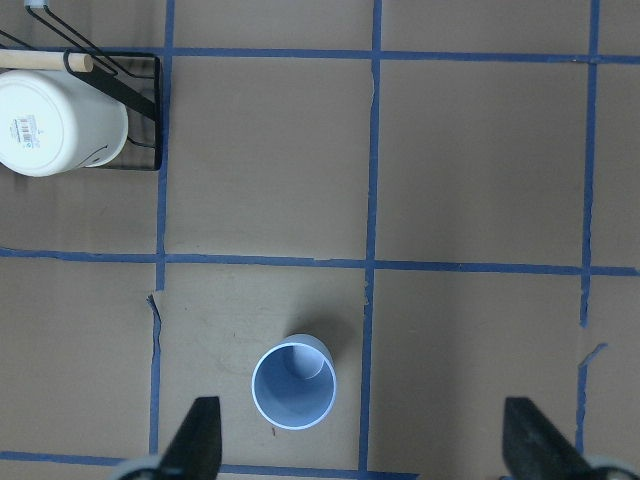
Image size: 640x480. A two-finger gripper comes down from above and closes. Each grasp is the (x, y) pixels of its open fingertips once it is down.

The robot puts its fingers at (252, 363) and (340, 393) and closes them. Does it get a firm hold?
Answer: Yes

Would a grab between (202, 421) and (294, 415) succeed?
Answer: No

